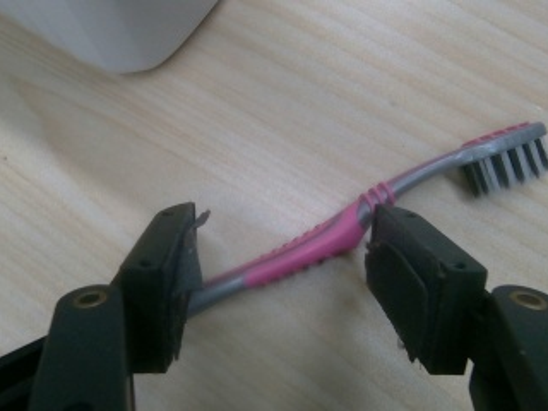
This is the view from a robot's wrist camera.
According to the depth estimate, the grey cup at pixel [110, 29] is 0.100 m from the camera.
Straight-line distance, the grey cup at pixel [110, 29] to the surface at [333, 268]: 0.095 m.
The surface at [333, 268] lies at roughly 0.118 m from the camera.
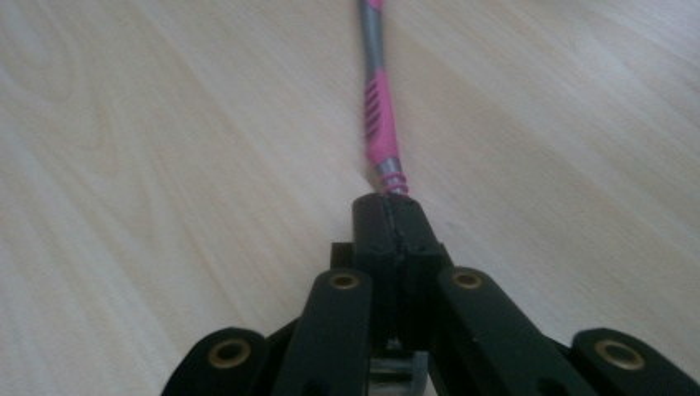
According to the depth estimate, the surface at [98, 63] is 0.156 m from the camera.
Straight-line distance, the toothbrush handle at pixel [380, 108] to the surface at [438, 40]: 0.044 m.
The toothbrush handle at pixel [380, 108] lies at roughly 0.141 m from the camera.
